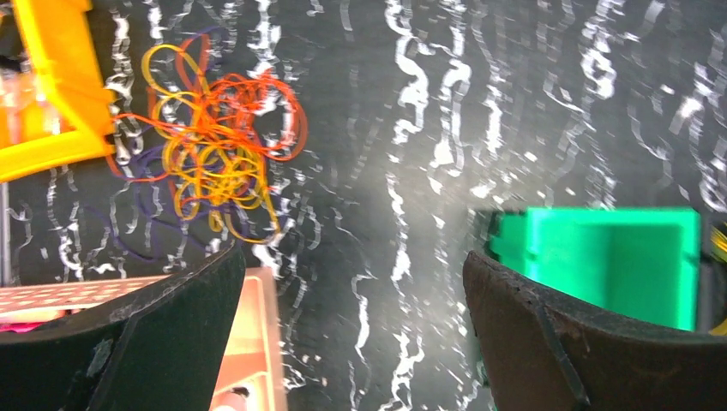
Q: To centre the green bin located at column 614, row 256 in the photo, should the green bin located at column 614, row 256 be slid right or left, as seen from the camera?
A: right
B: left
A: B
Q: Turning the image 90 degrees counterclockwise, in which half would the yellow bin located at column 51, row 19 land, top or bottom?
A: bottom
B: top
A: A
